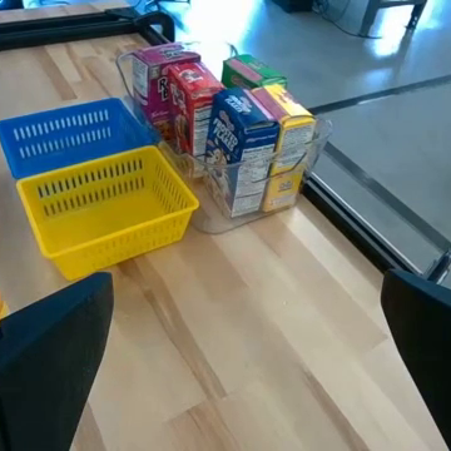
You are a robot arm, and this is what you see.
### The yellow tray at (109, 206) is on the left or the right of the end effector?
left

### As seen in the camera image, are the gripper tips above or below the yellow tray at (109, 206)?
below

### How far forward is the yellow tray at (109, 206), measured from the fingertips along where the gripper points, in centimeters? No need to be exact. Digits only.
35

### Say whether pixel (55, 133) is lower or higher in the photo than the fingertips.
higher

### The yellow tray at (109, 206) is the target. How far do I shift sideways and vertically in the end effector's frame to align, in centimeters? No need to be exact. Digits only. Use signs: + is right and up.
(-14, -9)

